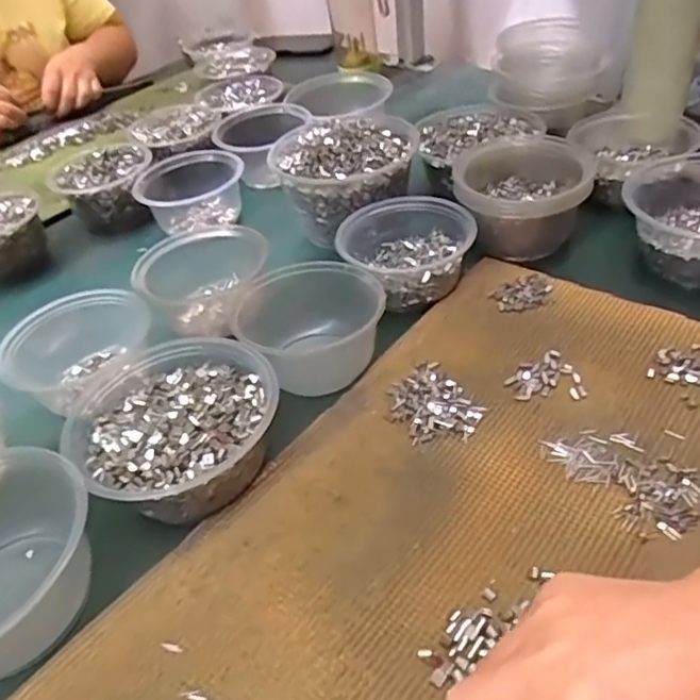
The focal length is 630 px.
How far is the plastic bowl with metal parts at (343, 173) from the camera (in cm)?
63.4
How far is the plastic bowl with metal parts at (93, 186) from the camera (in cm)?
73.2
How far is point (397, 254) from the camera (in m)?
0.520
